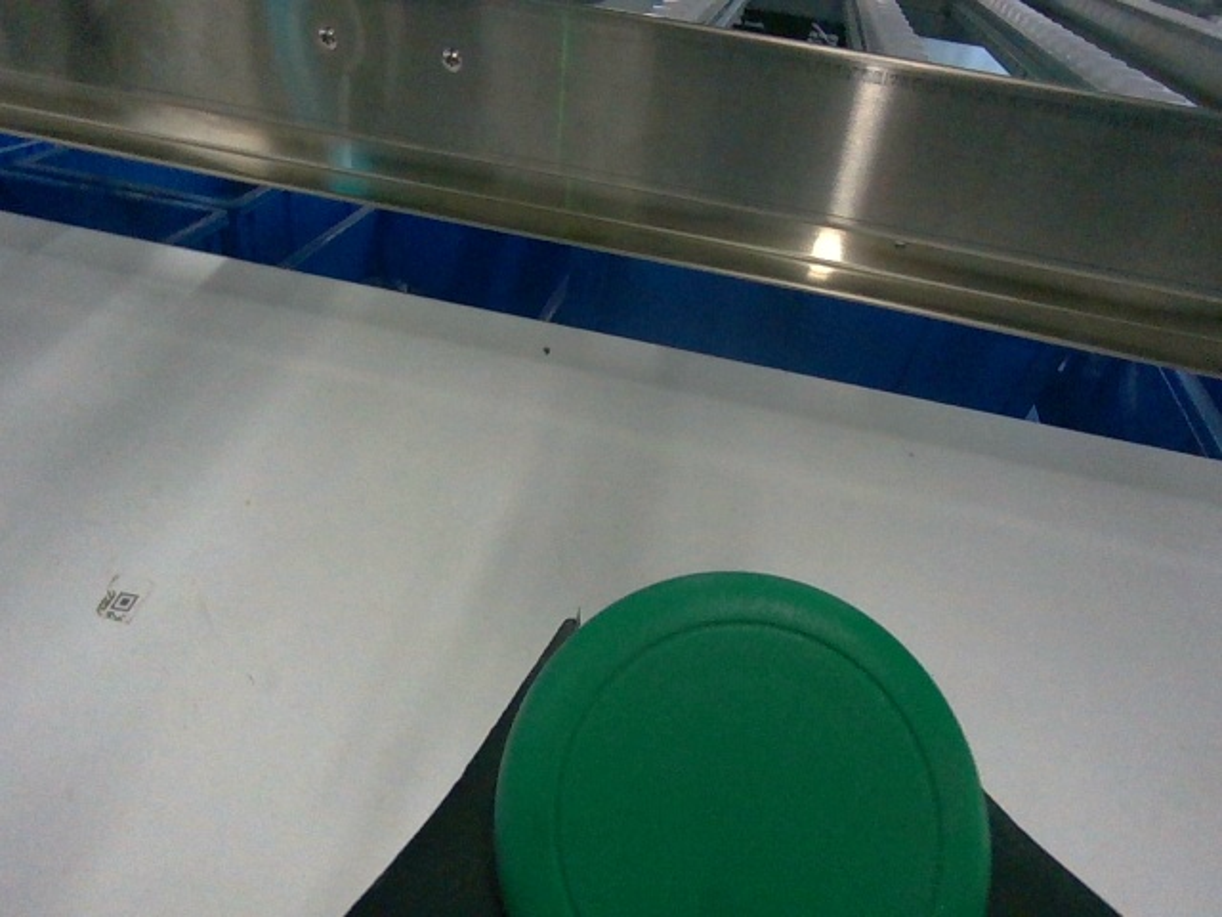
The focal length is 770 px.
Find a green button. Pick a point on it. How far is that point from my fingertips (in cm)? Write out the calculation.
Where the fingertips would meet: at (691, 646), depth ≈ 10.1 cm
Green button: at (743, 755), depth ≈ 6.4 cm
Ahead = object depth - fingertip depth = 6.4 - 10.1 = -3.7 cm
Right of the fingertips ≈ 0.1 cm
Down from the fingertips ≈ 0.1 cm
Total distance = √(ahead² + right² + down²) = √((-3.7)² + 0.1² + 0.1²) = 3.7 cm
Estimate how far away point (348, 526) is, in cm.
34.3
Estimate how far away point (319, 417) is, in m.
0.388
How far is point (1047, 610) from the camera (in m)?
0.346
